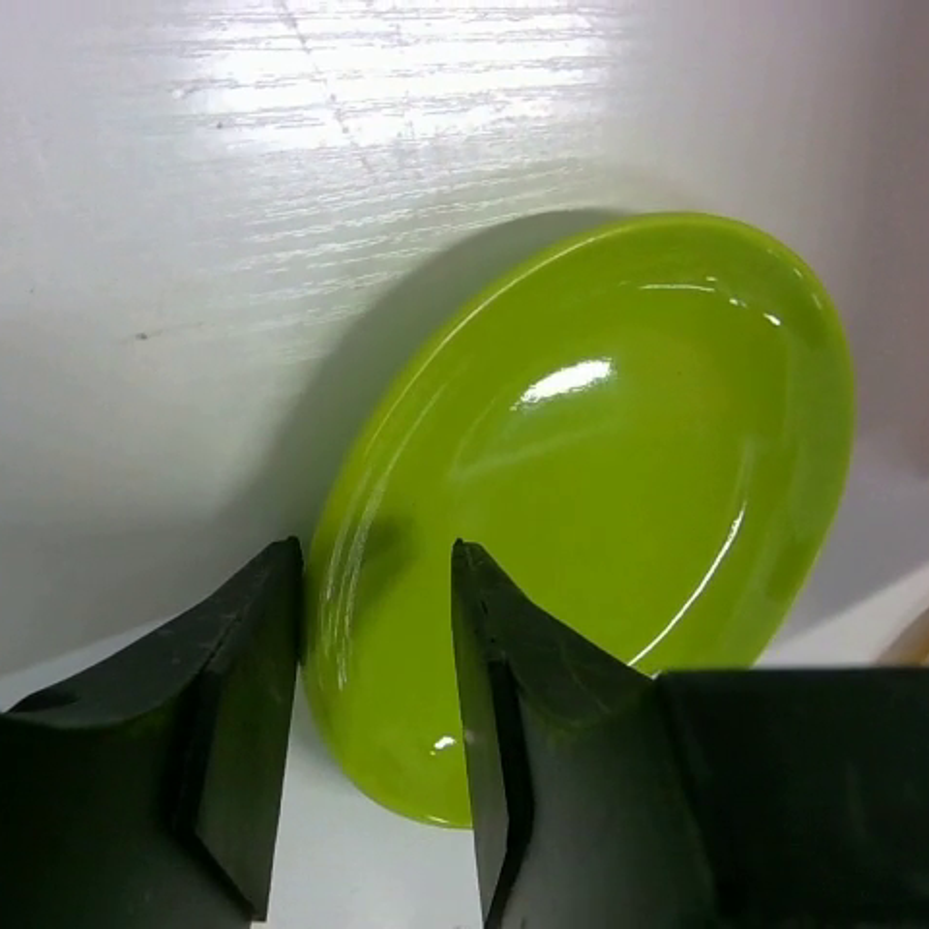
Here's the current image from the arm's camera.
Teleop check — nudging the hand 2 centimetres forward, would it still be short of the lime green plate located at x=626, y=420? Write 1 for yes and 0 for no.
1
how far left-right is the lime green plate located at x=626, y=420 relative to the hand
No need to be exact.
right: 5 centimetres
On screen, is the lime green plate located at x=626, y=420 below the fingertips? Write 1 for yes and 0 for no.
0
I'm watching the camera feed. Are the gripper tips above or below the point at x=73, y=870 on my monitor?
above
